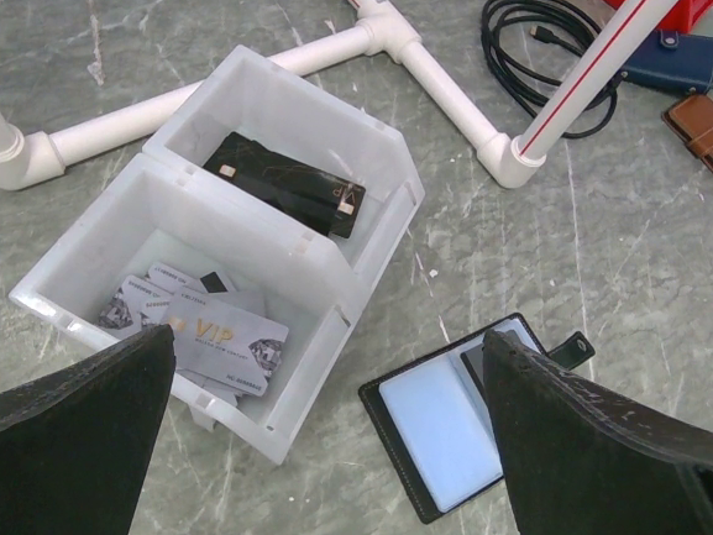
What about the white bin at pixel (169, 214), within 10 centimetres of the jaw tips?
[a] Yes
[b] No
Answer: [b] No
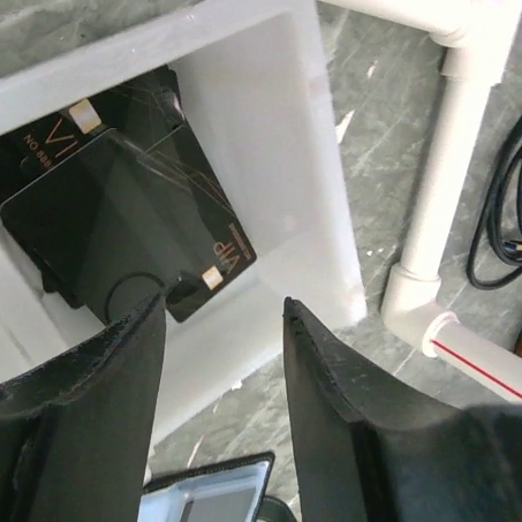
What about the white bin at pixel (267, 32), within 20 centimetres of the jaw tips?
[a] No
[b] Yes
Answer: [b] Yes
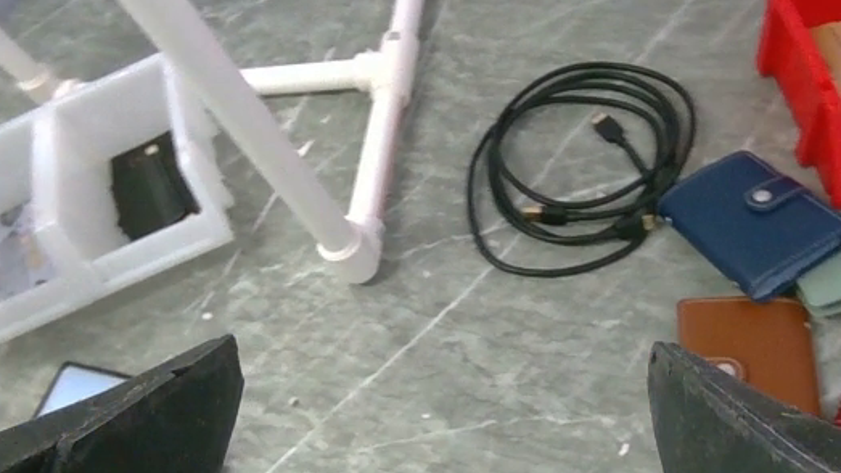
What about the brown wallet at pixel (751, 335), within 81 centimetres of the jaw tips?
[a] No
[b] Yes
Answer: [b] Yes
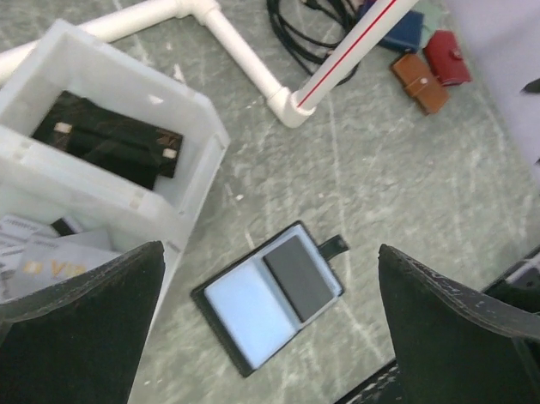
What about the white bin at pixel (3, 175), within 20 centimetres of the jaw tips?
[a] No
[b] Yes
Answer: [a] No
